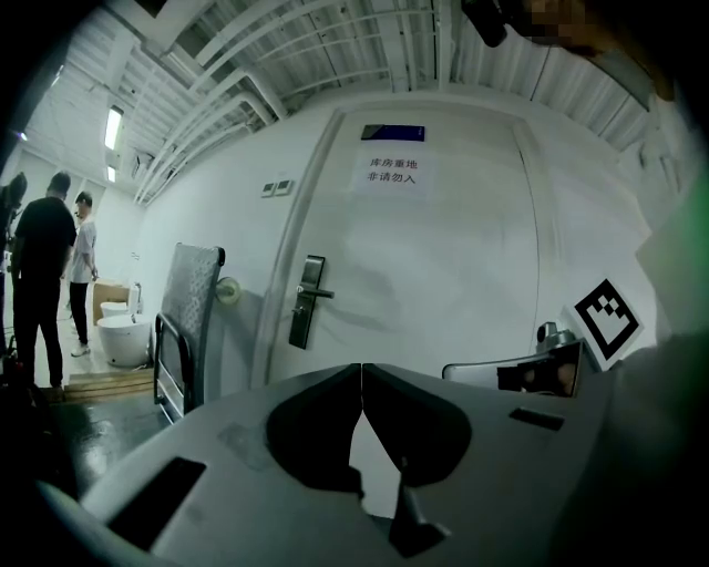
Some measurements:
distance camera to pixel (318, 196) = 0.628 m.
pixel (326, 249) depth = 0.580 m.
viewer distance to pixel (247, 357) = 0.636 m.
distance from camera to pixel (435, 172) = 0.523 m.
